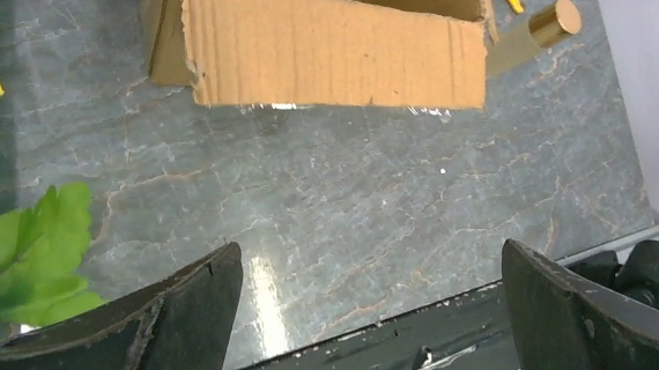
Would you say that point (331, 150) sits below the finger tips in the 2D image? no
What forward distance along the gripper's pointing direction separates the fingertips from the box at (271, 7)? ~0.188 m
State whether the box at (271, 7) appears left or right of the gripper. left
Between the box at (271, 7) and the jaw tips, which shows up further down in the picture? the jaw tips
